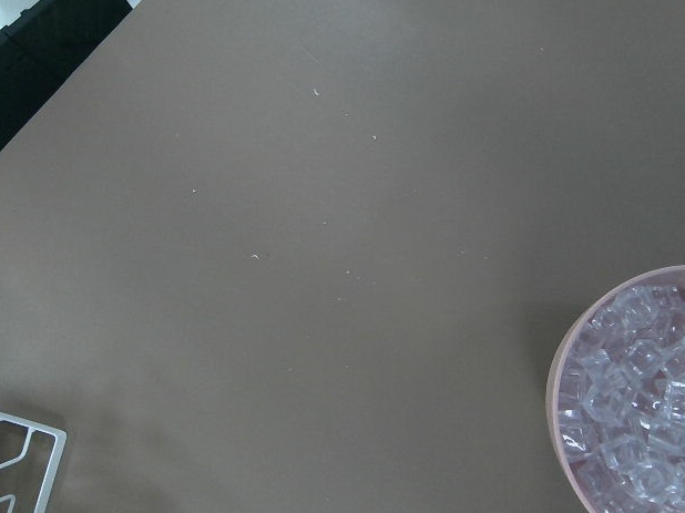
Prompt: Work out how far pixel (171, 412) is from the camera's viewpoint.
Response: 44.4 cm

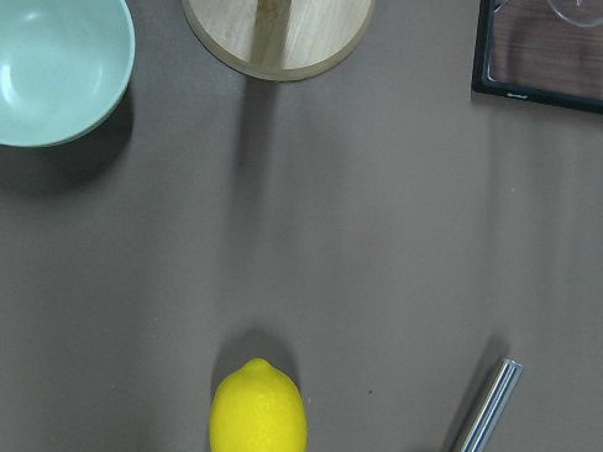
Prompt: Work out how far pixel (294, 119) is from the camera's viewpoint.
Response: 43.5 cm

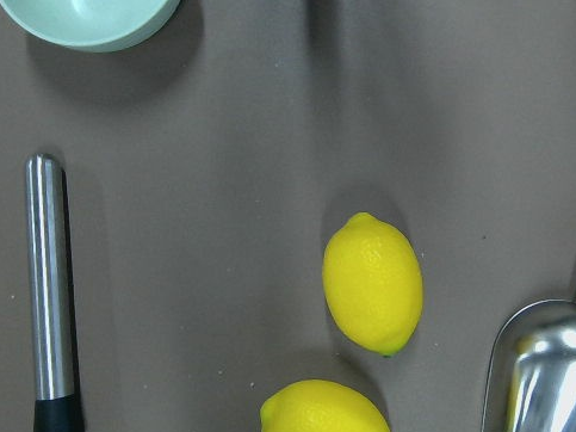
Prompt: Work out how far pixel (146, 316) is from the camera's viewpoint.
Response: 40.6 cm

